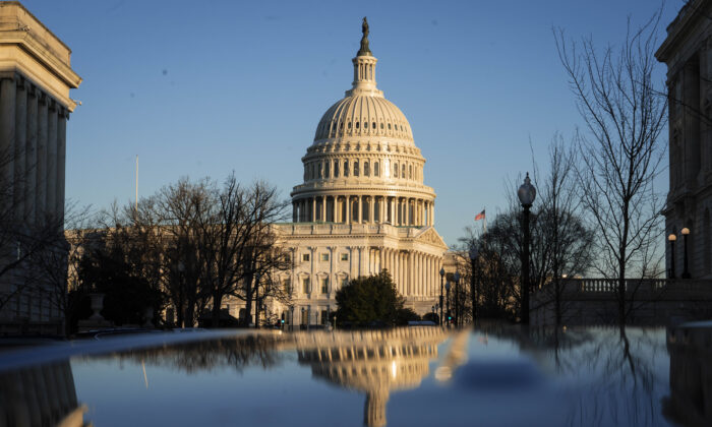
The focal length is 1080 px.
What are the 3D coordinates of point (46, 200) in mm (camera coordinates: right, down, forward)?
(-20588, -845, 71625)

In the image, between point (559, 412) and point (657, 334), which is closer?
point (559, 412)

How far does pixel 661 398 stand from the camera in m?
3.77

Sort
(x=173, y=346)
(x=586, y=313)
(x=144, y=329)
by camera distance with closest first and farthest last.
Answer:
(x=173, y=346) < (x=144, y=329) < (x=586, y=313)

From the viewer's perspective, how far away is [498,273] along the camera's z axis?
7088 cm

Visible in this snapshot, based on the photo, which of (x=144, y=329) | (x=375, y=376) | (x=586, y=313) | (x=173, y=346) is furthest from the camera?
(x=586, y=313)

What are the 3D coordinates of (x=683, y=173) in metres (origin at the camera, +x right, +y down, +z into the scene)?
(19.92, -2.45, 65.62)

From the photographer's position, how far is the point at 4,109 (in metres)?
64.9

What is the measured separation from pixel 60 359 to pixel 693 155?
62.4m

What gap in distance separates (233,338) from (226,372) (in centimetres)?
207

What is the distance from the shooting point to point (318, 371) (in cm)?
438

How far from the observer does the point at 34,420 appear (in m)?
3.42

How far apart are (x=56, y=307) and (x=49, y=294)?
6202 millimetres

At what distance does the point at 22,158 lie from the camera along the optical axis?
215ft

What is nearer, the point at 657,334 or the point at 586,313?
the point at 657,334

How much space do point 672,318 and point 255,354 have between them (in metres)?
6.87

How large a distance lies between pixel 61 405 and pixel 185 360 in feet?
3.54

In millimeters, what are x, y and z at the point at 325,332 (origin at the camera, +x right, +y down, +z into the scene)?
(-193, 769, 6934)

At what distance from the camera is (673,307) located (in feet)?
157

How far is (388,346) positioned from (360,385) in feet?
4.95

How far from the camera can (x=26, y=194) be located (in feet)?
181

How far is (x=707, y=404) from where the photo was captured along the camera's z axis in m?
3.54

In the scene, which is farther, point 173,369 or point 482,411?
point 173,369
